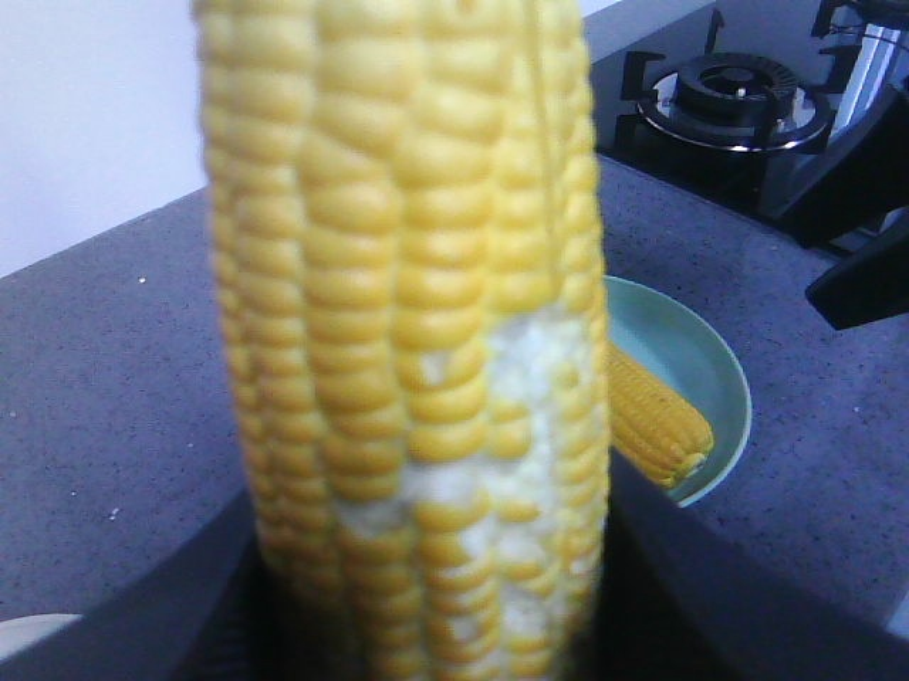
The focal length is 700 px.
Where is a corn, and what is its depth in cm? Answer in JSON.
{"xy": [402, 163], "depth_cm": 6.7}
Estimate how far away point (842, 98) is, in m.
0.700
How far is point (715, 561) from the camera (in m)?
0.081
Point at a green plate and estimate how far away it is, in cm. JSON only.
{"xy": [651, 325], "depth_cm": 47.5}
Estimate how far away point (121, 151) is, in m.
0.576
